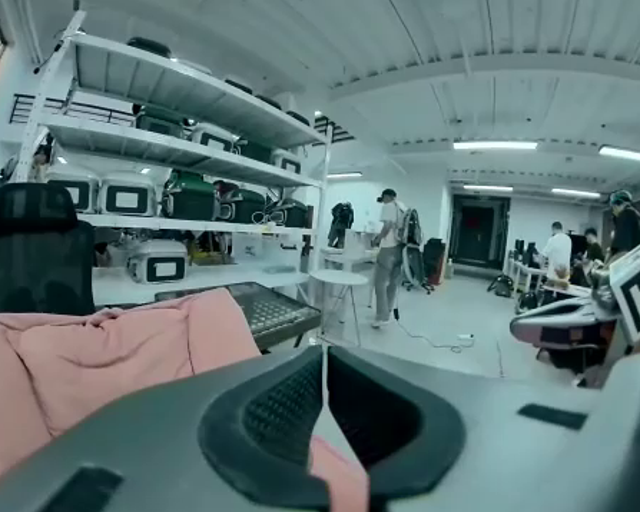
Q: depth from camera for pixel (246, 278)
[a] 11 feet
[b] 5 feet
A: b
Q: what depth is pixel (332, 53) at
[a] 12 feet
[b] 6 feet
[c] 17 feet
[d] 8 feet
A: b
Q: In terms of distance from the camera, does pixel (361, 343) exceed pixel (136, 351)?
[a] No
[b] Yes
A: b
